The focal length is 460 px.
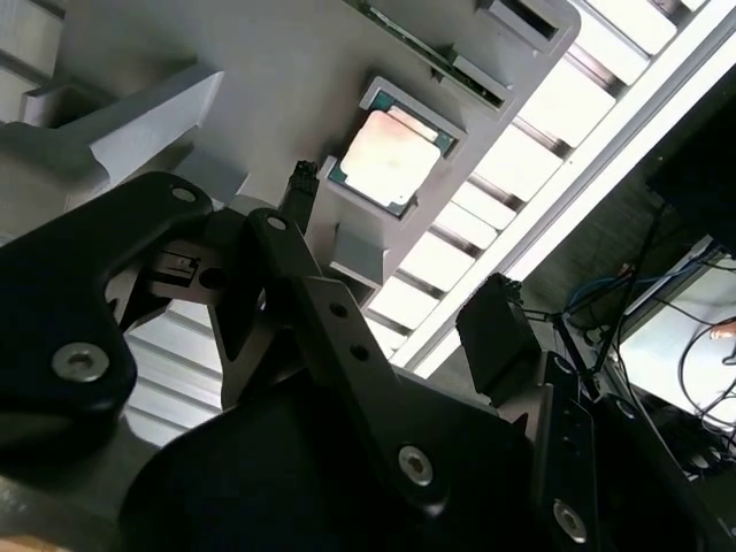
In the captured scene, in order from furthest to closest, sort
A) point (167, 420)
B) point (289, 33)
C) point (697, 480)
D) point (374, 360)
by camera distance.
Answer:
1. point (697, 480)
2. point (167, 420)
3. point (289, 33)
4. point (374, 360)

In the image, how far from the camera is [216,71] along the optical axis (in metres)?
0.23

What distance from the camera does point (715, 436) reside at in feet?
5.08

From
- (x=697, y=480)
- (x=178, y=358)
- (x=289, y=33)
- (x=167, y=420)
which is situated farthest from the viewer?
(x=697, y=480)

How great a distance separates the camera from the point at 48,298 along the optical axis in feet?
0.21

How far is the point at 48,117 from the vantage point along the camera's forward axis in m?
0.22

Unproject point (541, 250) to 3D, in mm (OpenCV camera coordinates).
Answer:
(113, -15, 294)

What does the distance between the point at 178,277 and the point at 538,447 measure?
3.12 inches

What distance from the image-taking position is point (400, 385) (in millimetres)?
76

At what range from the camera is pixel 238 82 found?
9.30 inches

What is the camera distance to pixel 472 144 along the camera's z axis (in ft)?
0.82

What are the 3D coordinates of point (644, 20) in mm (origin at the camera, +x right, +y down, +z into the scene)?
(137, -125, 221)

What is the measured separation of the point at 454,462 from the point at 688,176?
1.24 meters

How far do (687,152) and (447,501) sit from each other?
1288mm

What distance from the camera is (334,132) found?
0.817 feet

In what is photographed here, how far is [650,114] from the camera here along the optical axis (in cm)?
24.6

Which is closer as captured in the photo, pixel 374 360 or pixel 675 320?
pixel 374 360

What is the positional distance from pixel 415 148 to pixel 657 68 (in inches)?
5.17

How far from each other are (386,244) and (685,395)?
1.50 metres

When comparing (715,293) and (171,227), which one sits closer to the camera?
(171,227)

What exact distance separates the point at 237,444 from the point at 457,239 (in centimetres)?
24.8

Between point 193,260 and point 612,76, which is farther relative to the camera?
point 612,76

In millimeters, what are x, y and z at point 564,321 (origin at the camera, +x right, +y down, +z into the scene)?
(535, 128, 1229)
